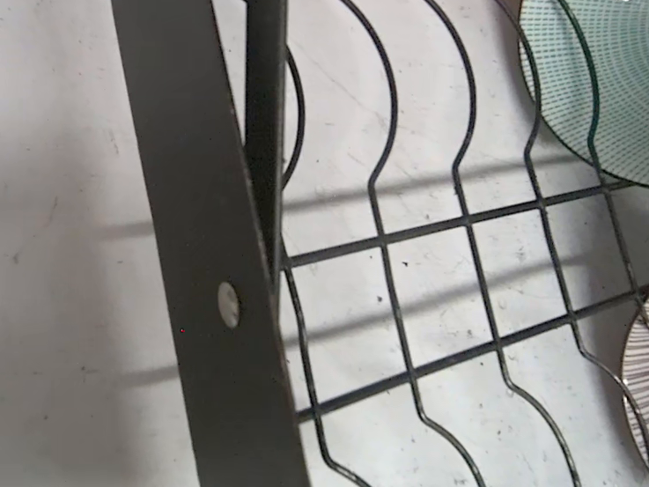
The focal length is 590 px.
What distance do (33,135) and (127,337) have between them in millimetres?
59

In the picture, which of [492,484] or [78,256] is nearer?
[78,256]

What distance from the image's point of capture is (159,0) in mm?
117

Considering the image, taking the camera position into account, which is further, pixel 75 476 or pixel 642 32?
pixel 642 32

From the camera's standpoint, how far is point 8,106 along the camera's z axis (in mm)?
148

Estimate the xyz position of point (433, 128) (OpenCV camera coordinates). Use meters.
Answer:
(0.037, -0.040, 0.228)

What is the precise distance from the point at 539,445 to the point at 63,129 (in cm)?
19.0

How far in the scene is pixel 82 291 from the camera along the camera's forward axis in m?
0.154

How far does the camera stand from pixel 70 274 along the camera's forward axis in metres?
0.153

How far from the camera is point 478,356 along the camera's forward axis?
0.732 ft

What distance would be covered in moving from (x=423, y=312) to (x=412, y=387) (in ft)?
0.076

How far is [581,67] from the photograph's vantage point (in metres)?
0.253

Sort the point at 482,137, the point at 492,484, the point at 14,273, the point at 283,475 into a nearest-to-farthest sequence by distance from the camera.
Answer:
the point at 283,475
the point at 14,273
the point at 492,484
the point at 482,137

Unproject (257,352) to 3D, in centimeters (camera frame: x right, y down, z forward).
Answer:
(-1.3, 1.8, 10.9)

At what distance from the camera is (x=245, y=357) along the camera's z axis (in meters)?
0.112

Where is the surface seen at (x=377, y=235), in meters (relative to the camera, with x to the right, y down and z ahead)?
(0.015, -0.003, 0.204)

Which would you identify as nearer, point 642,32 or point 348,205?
point 348,205

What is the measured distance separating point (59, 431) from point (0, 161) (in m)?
0.069

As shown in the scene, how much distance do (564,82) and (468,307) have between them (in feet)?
0.310

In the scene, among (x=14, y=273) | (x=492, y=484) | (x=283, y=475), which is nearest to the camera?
(x=283, y=475)

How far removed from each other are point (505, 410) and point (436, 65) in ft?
0.384

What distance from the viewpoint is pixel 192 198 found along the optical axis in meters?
0.118

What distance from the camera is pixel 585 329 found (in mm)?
257
